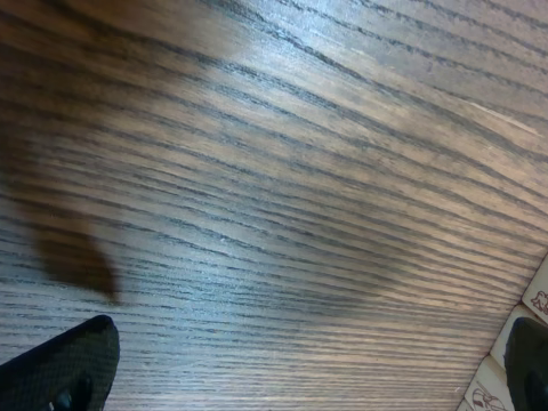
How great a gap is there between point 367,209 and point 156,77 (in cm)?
6.7

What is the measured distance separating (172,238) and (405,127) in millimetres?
71

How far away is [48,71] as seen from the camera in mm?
79

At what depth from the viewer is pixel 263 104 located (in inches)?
3.57

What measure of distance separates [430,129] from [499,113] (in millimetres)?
24

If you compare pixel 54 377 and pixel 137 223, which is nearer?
pixel 54 377

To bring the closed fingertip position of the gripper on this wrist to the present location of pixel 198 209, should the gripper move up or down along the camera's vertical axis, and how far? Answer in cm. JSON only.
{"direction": "up", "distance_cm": 3.3}

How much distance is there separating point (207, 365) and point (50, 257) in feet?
0.197

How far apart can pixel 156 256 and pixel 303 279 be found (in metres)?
0.044

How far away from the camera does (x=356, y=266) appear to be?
0.121 meters

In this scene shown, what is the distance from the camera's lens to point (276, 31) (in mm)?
84

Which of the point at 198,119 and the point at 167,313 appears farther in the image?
the point at 167,313

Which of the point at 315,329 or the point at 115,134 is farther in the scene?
the point at 315,329

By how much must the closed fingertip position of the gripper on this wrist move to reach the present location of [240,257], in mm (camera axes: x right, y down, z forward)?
(-17, -19, 15)

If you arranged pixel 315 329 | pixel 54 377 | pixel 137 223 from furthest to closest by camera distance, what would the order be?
pixel 315 329 > pixel 137 223 > pixel 54 377

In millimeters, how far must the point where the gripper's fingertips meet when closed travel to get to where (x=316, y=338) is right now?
40

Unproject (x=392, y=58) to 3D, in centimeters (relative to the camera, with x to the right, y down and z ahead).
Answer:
(3.0, -3.7, 9.2)

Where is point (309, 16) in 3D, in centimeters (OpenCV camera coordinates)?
(0.8, -4.3, 8.4)

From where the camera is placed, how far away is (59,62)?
7.9 centimetres

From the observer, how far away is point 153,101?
0.281ft

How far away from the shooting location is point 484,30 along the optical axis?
9.3cm

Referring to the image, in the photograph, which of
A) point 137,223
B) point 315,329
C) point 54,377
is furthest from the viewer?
point 315,329

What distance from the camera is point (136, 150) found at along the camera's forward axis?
90 millimetres

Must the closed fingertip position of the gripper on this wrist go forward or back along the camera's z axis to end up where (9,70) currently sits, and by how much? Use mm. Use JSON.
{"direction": "back", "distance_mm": 17}

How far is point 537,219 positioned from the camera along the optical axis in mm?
130

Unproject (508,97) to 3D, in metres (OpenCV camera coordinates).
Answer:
(0.070, -0.032, 0.104)

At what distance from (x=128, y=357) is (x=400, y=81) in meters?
0.113
